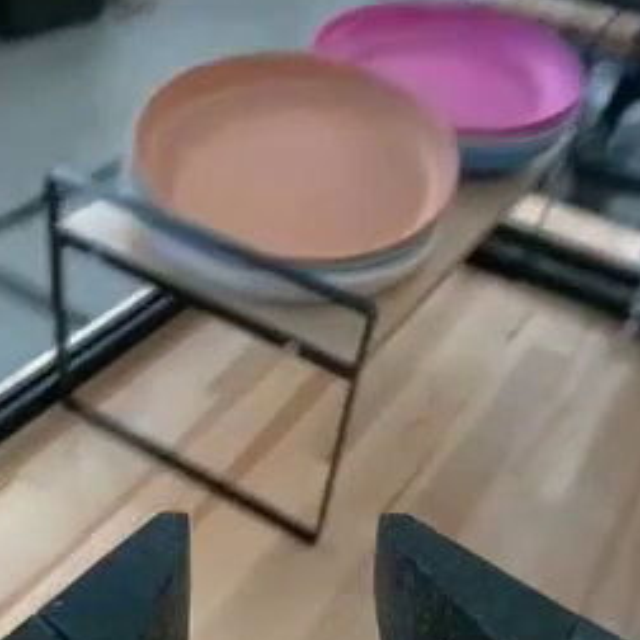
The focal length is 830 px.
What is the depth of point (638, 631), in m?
0.480
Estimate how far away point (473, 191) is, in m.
0.566
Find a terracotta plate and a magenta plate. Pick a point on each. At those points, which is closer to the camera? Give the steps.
Terracotta plate: at (295, 156), depth ≈ 48.9 cm
Magenta plate: at (486, 67), depth ≈ 61.4 cm
Compare the depths: 48.9 < 61.4
Closer: terracotta plate
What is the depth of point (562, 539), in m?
0.529
